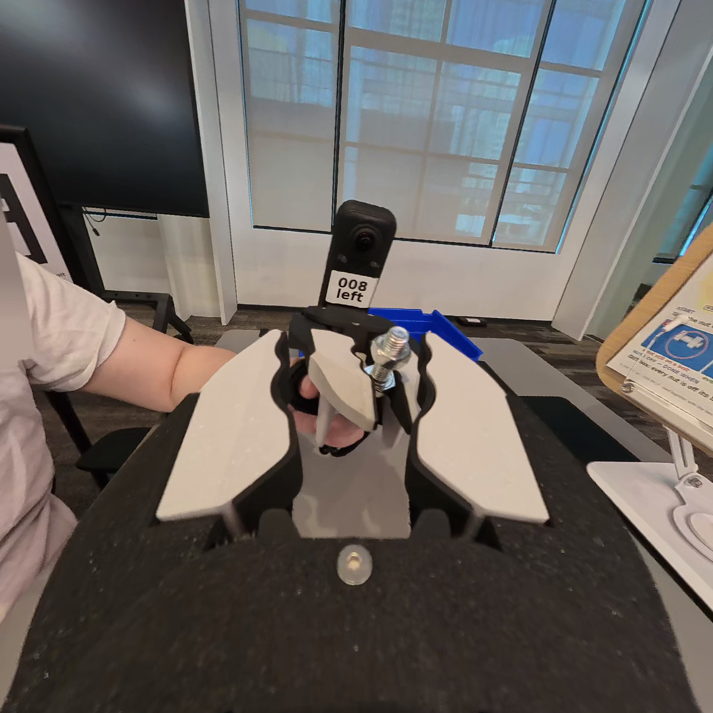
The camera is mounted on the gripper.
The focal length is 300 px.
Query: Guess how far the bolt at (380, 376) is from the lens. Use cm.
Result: I'd say 14.6 cm.
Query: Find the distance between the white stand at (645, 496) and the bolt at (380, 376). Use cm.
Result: That's roughly 44.3 cm.
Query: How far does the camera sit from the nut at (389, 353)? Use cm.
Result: Its depth is about 13.1 cm.
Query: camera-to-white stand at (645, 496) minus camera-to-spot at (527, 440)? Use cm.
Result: I'd say 29.4 cm.
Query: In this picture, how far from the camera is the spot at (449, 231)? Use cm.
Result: About 288.5 cm.
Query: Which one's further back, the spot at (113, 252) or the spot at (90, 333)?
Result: the spot at (113, 252)
